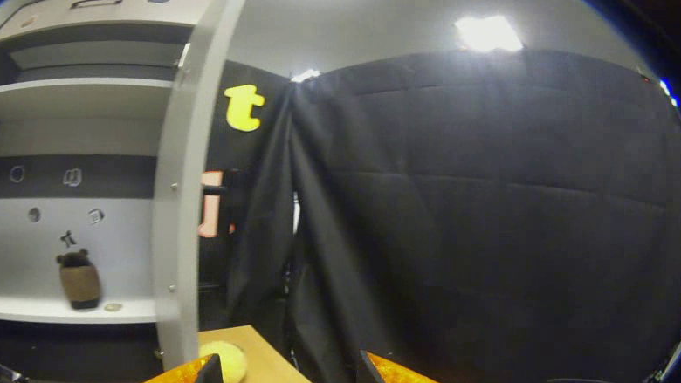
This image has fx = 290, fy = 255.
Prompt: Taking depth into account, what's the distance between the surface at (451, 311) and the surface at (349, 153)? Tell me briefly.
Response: The distance is about 751 millimeters.

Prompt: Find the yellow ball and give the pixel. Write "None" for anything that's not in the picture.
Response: (230, 361)

